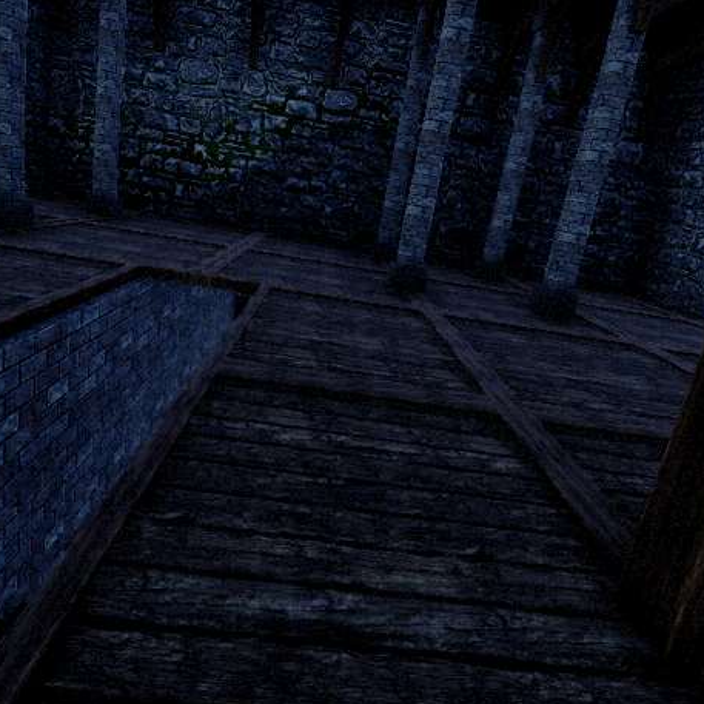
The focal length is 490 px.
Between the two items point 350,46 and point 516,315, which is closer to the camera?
point 516,315

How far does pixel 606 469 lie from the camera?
9.95 feet

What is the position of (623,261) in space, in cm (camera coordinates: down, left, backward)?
(-246, -721, -1300)

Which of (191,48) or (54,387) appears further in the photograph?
(191,48)

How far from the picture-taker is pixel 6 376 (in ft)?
11.8

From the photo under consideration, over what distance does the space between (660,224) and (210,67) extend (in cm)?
1220

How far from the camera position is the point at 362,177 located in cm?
1232

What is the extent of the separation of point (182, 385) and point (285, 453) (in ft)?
23.0

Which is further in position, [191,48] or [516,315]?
[191,48]

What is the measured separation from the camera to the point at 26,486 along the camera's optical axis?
4164 millimetres

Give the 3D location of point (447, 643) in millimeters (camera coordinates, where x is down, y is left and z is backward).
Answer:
(921, -304, -1647)

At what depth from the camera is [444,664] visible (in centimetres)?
157

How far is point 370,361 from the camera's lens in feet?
13.7

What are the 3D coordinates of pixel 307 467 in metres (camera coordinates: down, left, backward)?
(0.56, 0.22, -2.46)

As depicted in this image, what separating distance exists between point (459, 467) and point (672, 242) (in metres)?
12.6

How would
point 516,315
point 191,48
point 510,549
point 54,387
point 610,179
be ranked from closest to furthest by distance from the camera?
point 510,549 < point 54,387 < point 516,315 < point 191,48 < point 610,179

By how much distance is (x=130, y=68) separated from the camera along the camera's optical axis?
38.0 feet

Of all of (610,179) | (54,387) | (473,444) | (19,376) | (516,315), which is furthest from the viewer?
(610,179)

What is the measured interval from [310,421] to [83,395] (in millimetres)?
3138

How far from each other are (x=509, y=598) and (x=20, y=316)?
382 cm

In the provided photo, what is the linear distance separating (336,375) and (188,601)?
2146 millimetres

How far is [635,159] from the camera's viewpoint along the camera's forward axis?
1266cm

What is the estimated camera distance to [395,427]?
3.05 metres
